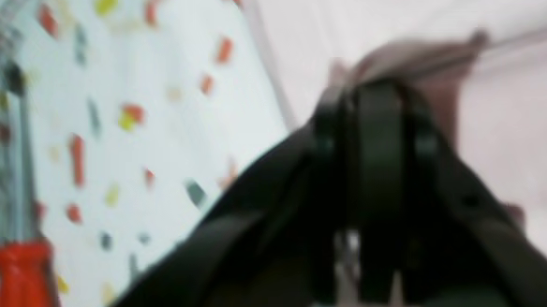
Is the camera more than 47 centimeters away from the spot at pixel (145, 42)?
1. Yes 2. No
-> 2
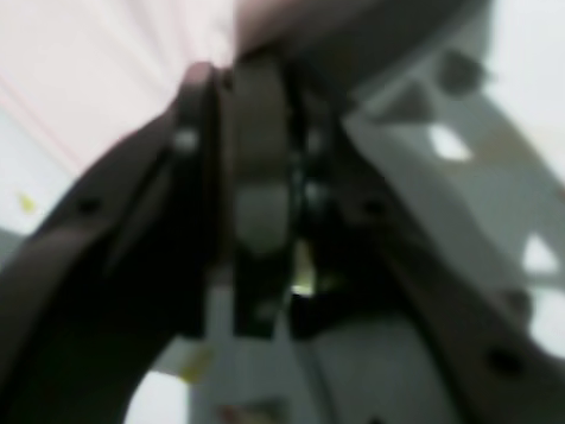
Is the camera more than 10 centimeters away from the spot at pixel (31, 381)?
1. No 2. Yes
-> 1
